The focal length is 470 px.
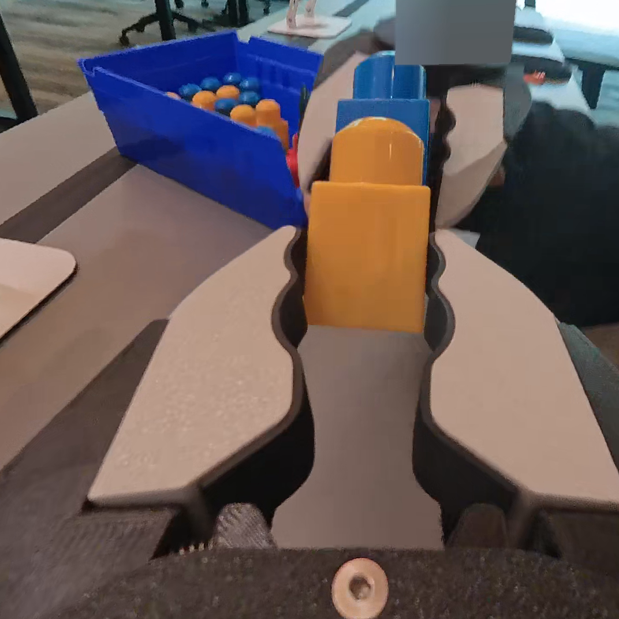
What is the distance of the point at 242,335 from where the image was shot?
91mm

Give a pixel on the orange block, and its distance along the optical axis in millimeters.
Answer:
(366, 255), 118 millimeters

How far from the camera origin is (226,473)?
6.9cm

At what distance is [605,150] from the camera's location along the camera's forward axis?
30.2 centimetres

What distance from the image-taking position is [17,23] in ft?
12.255

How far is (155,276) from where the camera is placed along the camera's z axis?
1.296ft

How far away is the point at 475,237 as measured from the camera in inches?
16.37

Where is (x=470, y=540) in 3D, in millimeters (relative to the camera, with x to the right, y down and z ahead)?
(20, 28, 57)

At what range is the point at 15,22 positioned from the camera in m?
3.733

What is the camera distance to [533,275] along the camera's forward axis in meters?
0.349

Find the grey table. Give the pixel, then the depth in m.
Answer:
[150,255], 0.416 m

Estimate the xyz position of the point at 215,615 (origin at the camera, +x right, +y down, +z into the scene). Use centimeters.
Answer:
(-0.9, 3.0, 5.1)
